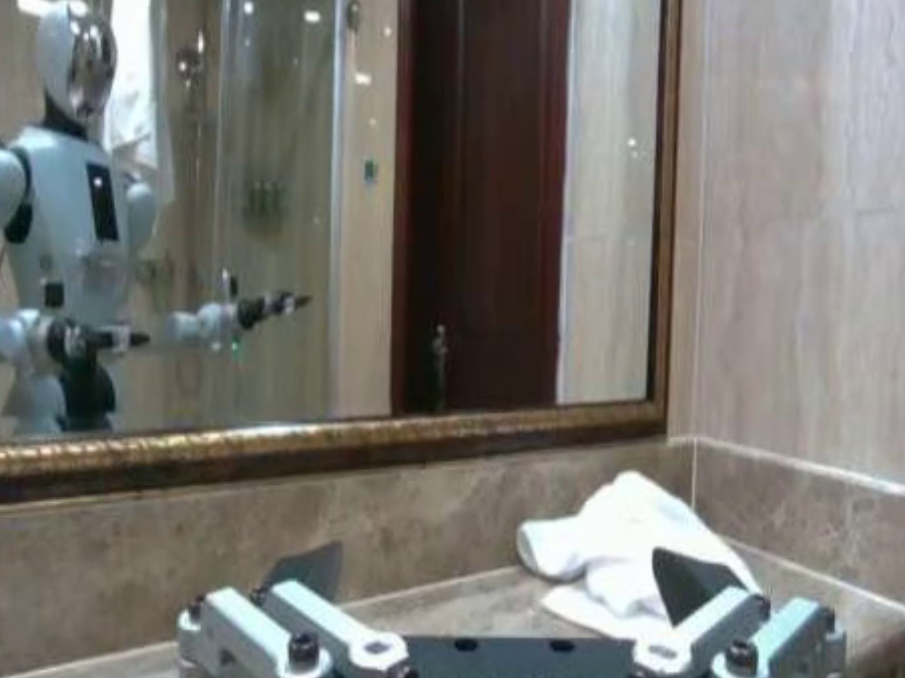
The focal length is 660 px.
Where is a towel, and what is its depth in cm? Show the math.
Location: (598, 550)
Endpoints: (543, 605), (702, 525)
Size in pixels = sqrt((702 - 543)^2 + (605 - 525)^2) = 178 px
Physical size ≈ 23.9 cm
Distance from the camera = focal length * physical size / size in pixels = 660 * 23.9 / 178 = 88.6 cm
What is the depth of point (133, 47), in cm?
204.6
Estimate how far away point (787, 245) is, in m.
1.018
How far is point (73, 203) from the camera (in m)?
1.344
